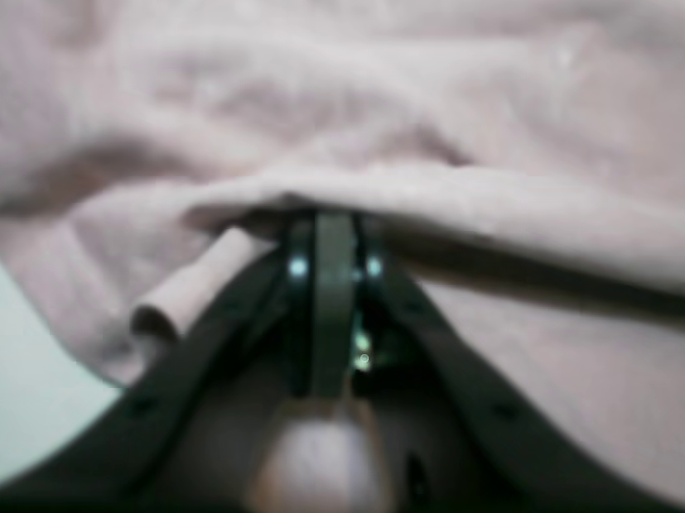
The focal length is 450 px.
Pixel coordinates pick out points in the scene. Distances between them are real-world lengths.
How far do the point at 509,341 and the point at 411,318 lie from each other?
0.059 m

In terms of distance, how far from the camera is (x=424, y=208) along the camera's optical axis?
0.380ft

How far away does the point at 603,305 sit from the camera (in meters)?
0.134

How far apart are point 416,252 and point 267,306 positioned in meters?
0.051

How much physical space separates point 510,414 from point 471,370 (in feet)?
0.033

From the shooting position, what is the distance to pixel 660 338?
13.5 cm

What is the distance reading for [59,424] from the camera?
10.2 centimetres

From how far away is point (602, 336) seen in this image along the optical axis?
13.4 centimetres

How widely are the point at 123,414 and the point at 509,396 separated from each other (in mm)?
55

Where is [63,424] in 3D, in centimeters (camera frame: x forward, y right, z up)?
(10.2, -6.6, -4.0)

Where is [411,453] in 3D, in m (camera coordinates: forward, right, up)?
(0.080, 0.012, -0.035)

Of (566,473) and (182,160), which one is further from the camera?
(182,160)

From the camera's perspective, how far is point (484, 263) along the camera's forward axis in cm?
12.8

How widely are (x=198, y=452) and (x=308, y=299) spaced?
0.042m

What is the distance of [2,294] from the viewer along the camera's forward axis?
104 mm

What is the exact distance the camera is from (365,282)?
0.321ft

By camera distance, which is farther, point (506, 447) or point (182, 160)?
point (182, 160)

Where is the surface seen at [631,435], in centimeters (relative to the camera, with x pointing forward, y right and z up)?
(12.9, 8.2, -5.1)

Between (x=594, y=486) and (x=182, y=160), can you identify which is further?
(x=182, y=160)

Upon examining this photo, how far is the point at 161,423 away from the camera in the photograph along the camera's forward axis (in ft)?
0.192

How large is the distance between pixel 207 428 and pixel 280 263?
1.66 inches
